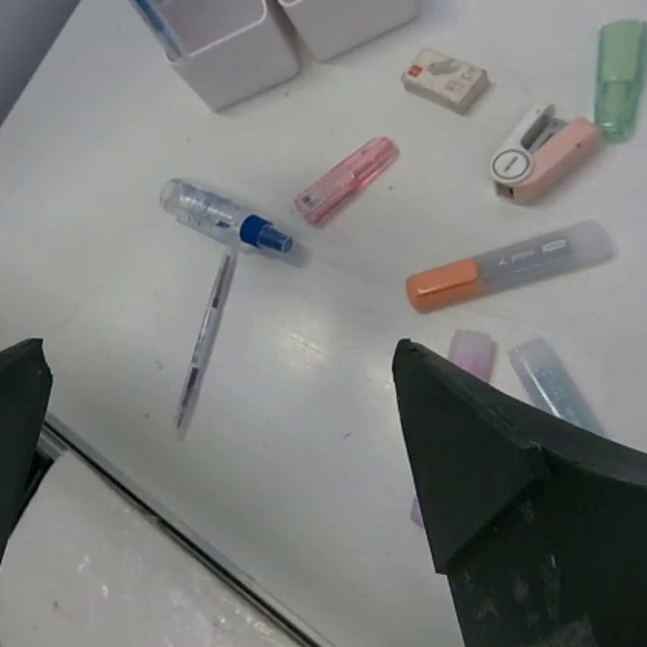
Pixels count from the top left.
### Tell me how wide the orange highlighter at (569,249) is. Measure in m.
approx. 0.024 meters

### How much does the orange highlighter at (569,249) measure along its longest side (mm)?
approx. 120 millimeters

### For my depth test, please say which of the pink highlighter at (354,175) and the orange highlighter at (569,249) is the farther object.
the pink highlighter

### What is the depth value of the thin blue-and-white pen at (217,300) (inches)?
approx. 18.4 inches

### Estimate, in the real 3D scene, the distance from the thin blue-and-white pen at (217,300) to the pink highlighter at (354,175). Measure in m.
approx. 0.139 meters

